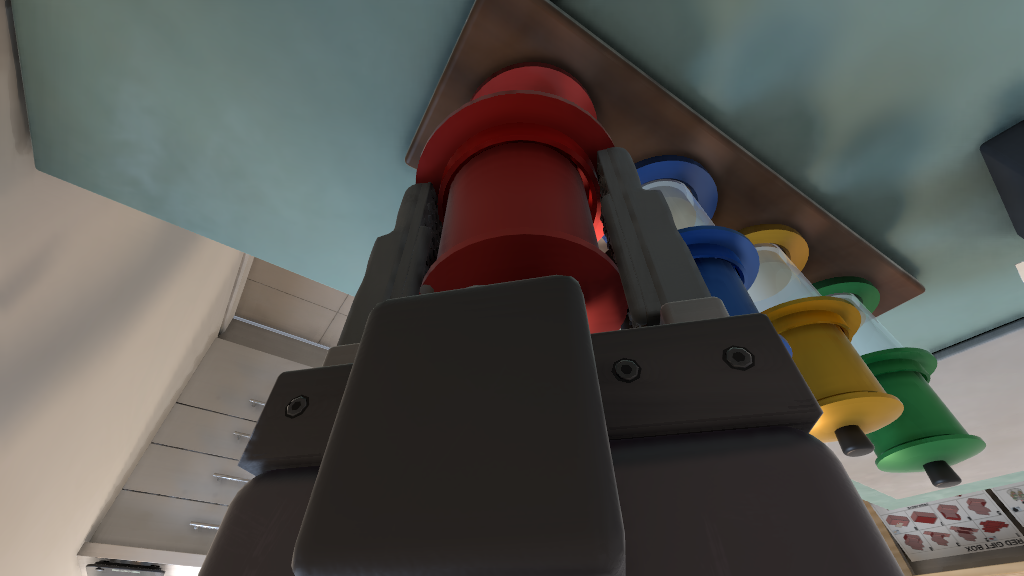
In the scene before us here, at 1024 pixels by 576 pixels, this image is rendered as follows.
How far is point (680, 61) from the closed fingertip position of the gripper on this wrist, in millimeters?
155

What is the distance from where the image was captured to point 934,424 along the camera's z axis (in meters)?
0.261

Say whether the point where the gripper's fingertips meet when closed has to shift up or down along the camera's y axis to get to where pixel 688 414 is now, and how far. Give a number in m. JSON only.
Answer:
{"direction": "down", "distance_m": 0.053}

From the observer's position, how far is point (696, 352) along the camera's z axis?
0.223 feet

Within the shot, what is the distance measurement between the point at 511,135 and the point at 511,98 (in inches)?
0.47

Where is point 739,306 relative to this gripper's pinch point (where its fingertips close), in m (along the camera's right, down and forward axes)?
(0.103, 0.042, 0.034)

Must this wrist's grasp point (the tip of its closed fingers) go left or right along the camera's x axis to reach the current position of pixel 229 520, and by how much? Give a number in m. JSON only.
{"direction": "left", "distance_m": 0.047}

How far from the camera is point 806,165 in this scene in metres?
0.281

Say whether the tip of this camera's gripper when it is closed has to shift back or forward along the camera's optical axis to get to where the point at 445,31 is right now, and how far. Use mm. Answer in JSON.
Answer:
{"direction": "forward", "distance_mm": 67}

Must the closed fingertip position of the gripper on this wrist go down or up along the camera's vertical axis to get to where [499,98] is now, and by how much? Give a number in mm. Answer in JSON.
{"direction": "up", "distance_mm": 26}

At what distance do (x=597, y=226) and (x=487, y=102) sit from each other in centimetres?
6.5

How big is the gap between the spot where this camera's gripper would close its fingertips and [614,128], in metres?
0.124

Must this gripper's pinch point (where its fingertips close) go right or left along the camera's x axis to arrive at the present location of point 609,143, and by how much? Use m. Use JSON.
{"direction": "right", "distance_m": 0.031}

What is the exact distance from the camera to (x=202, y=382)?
1410mm

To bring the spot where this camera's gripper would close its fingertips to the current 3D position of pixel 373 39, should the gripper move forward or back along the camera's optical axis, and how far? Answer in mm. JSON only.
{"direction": "forward", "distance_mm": 70}

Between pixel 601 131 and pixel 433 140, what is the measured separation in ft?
0.186

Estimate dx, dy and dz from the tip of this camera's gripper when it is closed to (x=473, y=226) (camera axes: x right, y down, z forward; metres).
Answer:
(-0.013, 0.018, -0.047)

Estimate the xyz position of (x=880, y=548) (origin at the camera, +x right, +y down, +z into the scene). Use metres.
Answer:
(0.042, 0.030, 0.047)

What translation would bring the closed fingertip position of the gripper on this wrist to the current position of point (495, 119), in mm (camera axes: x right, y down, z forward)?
(-8, -21, -21)

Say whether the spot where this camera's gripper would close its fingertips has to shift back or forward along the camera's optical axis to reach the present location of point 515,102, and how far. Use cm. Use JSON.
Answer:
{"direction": "back", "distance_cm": 2.5}
